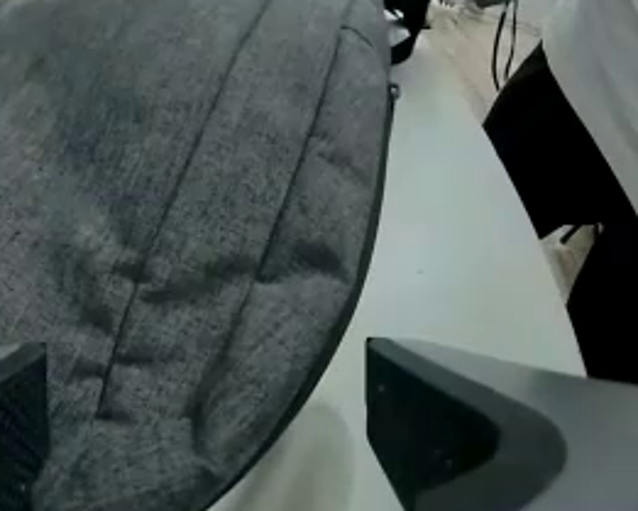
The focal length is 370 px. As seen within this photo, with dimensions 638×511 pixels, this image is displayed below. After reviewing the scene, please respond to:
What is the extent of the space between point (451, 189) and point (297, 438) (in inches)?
5.76

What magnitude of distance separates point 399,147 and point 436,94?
79 millimetres

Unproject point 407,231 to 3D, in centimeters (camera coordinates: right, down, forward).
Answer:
(4.2, -1.1, 18.2)

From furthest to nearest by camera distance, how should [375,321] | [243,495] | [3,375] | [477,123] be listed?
[477,123]
[375,321]
[243,495]
[3,375]

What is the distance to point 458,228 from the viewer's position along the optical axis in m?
0.19

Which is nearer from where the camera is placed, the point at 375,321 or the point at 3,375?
the point at 3,375

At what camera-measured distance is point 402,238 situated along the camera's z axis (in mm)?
179

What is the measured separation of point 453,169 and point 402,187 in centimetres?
3.9

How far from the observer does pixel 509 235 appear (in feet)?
0.63

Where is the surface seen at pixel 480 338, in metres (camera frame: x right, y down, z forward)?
(0.067, 0.035, 0.158)

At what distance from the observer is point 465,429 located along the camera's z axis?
65 mm

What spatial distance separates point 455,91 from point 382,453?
25.9 cm

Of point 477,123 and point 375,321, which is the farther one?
point 477,123

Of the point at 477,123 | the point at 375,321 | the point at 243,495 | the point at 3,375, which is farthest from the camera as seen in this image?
the point at 477,123

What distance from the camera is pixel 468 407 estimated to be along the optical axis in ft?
0.21

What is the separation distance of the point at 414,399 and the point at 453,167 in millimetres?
168

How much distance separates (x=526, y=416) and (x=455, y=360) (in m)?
0.02

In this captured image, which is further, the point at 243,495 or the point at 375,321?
the point at 375,321

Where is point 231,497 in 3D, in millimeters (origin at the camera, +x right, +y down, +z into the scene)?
(-23, 77, 110)

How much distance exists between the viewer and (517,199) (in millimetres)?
208

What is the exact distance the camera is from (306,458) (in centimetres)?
12.0

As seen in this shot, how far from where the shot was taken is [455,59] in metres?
2.09

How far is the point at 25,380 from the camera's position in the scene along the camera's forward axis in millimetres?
58
